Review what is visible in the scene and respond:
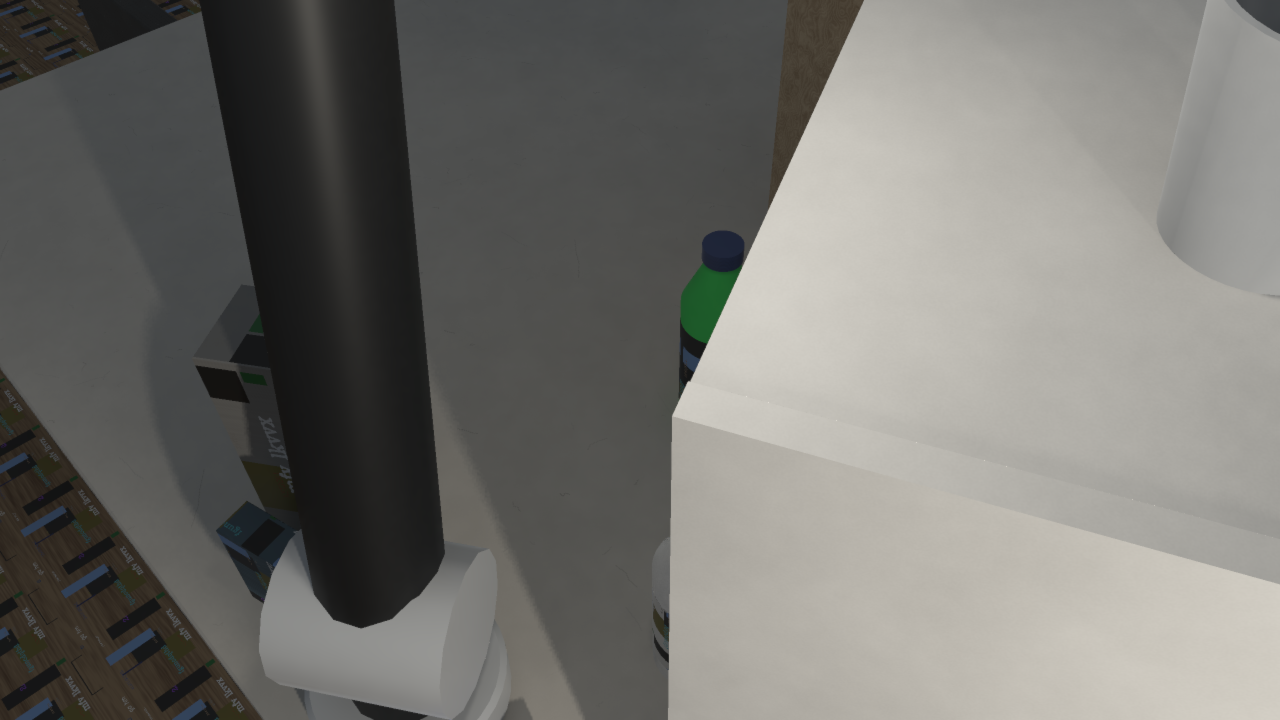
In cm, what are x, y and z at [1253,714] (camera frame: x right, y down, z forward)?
(16.7, 9.7, 28.4)

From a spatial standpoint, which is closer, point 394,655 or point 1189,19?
point 1189,19

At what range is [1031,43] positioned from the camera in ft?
1.350

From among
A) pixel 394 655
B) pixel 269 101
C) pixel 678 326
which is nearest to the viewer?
pixel 269 101

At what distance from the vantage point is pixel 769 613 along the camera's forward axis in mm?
337

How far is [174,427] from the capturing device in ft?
2.822

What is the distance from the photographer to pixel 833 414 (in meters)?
0.283

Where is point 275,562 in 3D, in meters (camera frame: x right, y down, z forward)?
(-0.234, 0.130, 0.670)

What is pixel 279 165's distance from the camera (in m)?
0.425

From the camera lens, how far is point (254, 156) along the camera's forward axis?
0.427 metres

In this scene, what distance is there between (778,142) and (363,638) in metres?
0.572

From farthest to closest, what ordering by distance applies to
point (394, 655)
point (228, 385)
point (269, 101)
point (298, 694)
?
1. point (298, 694)
2. point (228, 385)
3. point (394, 655)
4. point (269, 101)

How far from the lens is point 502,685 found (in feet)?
2.194

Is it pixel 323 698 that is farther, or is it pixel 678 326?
pixel 678 326

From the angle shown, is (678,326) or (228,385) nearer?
(228,385)

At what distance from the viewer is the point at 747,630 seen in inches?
13.78

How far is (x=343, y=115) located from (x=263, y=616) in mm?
306

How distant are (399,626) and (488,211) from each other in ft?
1.831

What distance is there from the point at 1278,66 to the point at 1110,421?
98 mm

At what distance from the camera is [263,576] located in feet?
2.292

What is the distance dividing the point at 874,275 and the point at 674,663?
0.165 metres

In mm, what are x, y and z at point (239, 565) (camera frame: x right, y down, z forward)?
(-275, 141, 714)

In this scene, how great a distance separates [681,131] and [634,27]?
0.228 m
